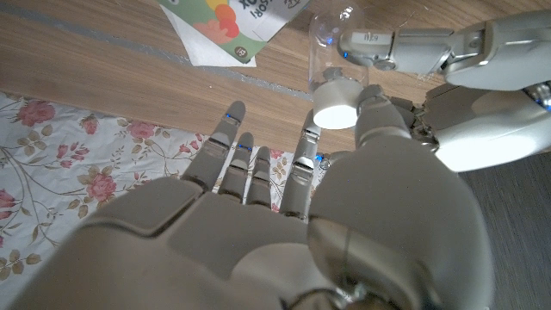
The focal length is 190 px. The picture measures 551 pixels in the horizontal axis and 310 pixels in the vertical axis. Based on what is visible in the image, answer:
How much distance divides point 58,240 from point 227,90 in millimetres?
463

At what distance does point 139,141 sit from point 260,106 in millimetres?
343

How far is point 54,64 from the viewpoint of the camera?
333mm

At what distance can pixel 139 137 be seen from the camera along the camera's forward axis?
0.504m

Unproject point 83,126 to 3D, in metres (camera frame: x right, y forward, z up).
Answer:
(-0.473, 0.465, 0.080)

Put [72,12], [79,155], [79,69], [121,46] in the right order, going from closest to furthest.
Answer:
[72,12] → [121,46] → [79,69] → [79,155]

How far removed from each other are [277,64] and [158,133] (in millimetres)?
396

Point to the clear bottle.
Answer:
[331, 39]

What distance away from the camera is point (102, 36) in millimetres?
280

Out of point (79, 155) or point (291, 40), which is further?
point (79, 155)

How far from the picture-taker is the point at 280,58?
0.971 ft

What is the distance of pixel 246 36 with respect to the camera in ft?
0.524

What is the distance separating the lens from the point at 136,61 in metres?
0.318

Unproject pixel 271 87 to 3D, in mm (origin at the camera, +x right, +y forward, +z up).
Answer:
(-14, 355, 127)

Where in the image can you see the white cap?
(337, 108)

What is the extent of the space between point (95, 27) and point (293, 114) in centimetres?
33.9

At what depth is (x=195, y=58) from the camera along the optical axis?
29.6cm

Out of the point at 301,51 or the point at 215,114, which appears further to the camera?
the point at 215,114

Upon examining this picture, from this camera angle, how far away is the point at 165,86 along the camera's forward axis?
0.369 m
